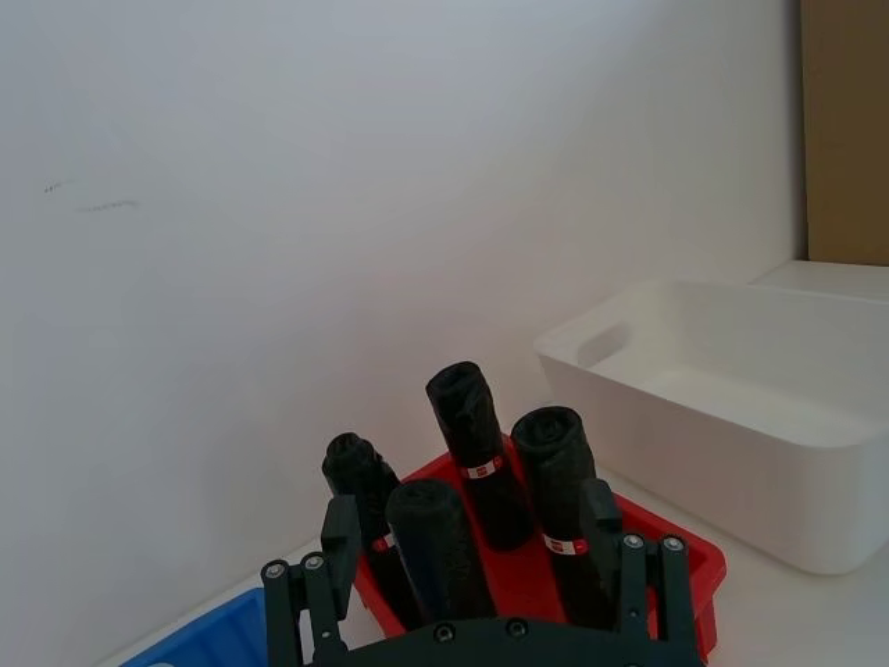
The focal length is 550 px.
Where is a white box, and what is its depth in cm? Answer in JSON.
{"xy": [736, 399], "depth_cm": 54.6}
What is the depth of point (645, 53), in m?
0.631
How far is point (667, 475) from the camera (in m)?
0.430
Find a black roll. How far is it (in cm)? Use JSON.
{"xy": [459, 392], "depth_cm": 39.4}
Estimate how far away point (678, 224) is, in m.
0.707
